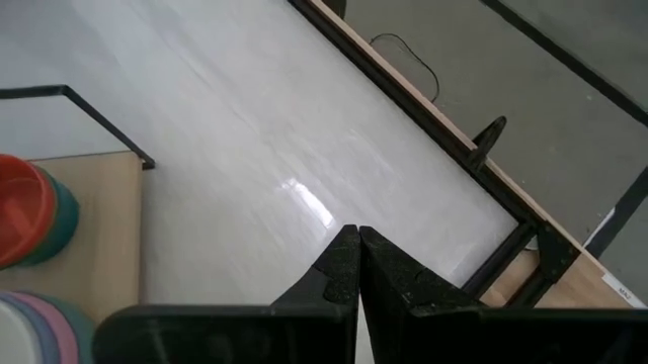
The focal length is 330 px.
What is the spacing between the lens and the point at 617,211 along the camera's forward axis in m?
1.340

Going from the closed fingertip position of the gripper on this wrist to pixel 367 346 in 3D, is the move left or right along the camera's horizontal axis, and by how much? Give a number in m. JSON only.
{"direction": "right", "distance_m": 0.036}

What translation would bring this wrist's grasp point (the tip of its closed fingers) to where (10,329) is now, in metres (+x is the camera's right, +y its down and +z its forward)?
(-0.249, 0.090, 0.136)

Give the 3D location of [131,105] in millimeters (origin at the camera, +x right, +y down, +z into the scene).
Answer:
(-299, -119, 494)

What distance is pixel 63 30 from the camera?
53.1 cm

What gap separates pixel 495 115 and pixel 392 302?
63.85 inches

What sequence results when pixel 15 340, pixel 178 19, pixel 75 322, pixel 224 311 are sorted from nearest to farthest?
pixel 224 311 → pixel 15 340 → pixel 75 322 → pixel 178 19

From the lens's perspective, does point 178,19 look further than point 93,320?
Yes

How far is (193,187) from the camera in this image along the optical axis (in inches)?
18.07

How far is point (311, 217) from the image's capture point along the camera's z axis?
454mm

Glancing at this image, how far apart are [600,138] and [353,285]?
1851mm

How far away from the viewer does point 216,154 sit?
476mm

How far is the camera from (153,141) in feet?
1.567

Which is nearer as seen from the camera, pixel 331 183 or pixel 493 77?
pixel 331 183

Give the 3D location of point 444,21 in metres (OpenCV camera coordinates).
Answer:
(0.581, -0.815, 1.641)

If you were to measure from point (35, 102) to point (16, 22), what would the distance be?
16.2cm

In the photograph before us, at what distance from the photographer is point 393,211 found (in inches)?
18.16

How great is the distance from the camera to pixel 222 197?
457 mm

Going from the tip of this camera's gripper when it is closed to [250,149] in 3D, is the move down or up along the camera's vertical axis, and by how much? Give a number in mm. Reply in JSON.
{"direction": "up", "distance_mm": 69}

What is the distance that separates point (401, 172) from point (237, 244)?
0.821 feet

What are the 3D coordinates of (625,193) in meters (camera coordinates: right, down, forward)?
(1.244, 0.040, 1.370)

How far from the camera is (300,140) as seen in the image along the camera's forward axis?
48.8 cm

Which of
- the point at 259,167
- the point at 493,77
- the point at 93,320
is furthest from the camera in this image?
the point at 493,77

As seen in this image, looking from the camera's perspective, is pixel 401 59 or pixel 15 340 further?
pixel 401 59

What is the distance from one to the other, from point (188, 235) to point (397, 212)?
11.23 inches

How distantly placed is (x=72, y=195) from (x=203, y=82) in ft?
0.784

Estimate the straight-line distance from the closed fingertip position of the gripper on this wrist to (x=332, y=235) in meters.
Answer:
0.343
